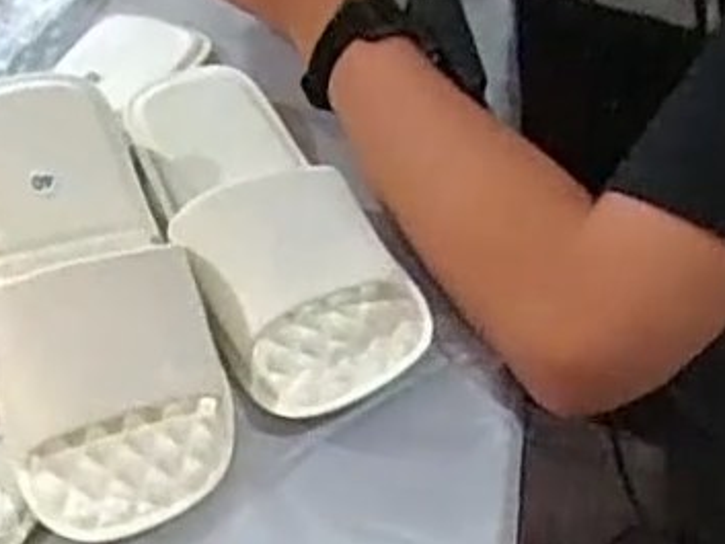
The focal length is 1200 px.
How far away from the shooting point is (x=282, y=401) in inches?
20.68

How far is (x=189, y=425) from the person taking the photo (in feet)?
1.71

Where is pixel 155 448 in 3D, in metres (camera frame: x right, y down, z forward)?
(-0.089, 0.076, 0.514)

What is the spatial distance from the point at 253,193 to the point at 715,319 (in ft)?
0.70

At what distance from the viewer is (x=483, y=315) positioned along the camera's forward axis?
546 millimetres

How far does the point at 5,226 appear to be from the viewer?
0.54 metres

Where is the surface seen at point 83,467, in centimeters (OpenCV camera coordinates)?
(-11.7, 8.2, 50.0)

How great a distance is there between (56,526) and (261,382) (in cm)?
11.0

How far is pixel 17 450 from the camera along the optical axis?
1.671 ft

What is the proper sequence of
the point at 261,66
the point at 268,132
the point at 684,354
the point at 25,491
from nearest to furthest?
the point at 25,491 < the point at 684,354 < the point at 268,132 < the point at 261,66

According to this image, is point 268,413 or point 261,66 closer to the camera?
point 268,413

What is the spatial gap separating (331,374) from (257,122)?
6.28 inches

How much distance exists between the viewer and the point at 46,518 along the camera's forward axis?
487mm

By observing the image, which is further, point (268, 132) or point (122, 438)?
point (268, 132)

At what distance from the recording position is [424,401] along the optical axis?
54.9cm

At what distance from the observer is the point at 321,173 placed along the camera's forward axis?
58.2cm

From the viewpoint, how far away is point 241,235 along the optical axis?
0.55 metres

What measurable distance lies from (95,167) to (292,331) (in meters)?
0.12

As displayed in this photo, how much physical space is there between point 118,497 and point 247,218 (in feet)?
0.47

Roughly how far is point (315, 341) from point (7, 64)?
0.859 feet

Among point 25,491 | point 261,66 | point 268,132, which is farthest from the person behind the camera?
point 261,66

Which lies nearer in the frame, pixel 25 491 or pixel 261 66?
pixel 25 491

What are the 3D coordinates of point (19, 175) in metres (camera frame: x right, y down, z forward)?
(-0.159, -0.045, 0.548)
